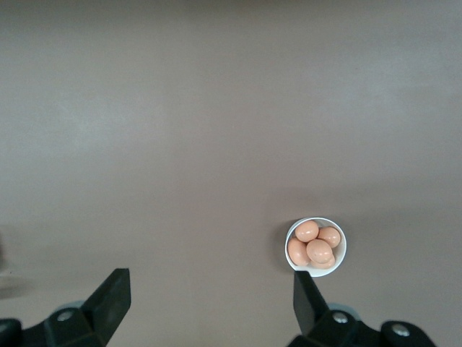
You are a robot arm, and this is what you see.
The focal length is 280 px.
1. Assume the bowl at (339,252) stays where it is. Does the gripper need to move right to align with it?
yes
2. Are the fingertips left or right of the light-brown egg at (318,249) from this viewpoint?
left
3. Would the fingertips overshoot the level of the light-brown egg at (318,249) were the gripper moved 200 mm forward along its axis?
no
